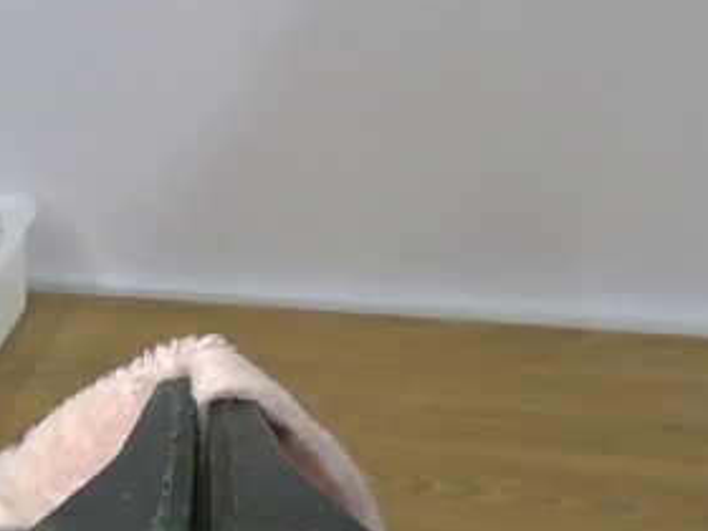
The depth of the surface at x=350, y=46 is 71.9 centimetres.
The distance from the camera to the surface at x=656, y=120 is 69.8 centimetres.
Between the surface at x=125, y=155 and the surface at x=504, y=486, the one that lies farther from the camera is the surface at x=125, y=155.
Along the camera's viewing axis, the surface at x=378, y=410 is 73.8 centimetres out.
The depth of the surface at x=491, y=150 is 74.1 centimetres.
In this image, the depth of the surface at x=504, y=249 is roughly 78.9 centimetres.
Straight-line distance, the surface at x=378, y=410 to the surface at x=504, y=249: 16.3 centimetres.
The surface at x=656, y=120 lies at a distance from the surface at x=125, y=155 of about 41.9 centimetres.
